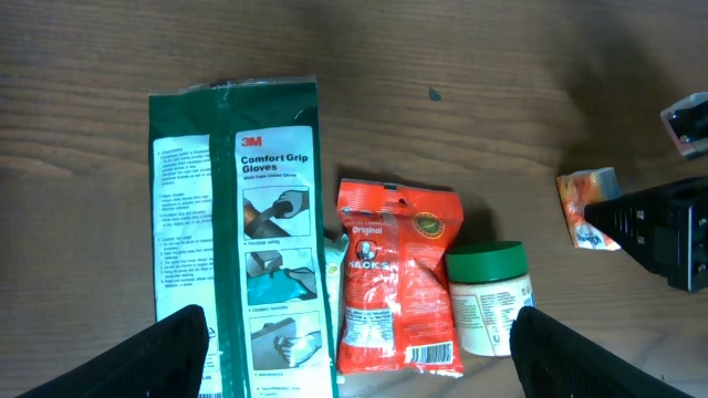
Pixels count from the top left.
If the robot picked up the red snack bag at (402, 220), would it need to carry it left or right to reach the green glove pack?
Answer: left
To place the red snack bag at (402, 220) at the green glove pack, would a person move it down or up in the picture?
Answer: up
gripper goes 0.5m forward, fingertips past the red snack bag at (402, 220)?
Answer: yep
